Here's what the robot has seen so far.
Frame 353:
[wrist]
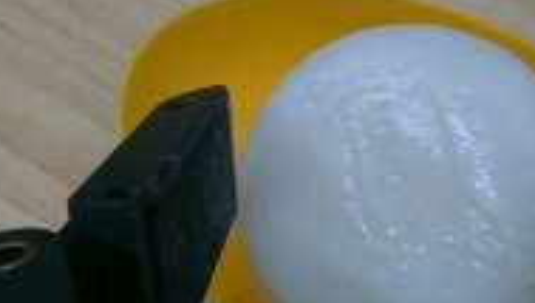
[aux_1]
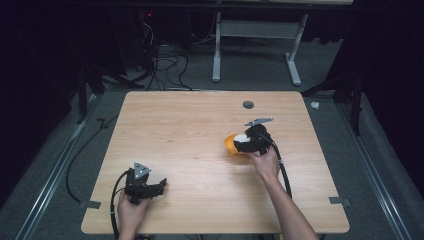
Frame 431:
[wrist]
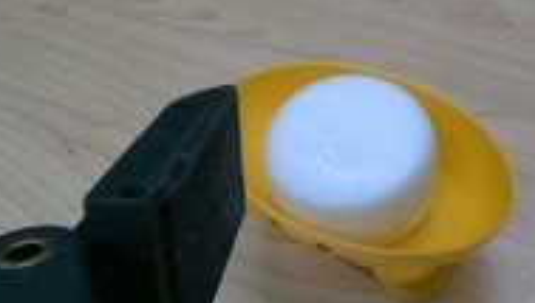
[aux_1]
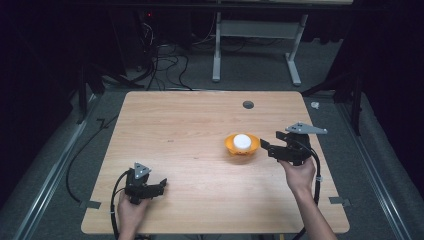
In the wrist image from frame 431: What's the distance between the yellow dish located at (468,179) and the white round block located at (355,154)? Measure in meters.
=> 0.046 m
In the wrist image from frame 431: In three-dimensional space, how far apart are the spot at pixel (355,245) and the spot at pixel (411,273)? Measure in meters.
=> 0.024 m
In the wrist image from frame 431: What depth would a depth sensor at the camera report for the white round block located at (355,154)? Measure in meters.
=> 0.218 m
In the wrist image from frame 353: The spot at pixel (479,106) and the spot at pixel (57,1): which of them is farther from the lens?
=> the spot at pixel (57,1)
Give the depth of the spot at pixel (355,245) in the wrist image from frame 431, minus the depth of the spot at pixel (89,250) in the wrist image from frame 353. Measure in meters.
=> 0.135 m
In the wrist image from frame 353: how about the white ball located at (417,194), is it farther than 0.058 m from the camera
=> yes
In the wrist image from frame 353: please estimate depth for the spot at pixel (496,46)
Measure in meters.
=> 0.112 m
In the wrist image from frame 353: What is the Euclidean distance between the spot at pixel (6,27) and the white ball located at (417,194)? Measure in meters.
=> 0.163 m
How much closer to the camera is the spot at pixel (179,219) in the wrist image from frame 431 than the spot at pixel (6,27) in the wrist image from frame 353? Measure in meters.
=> 0.136 m
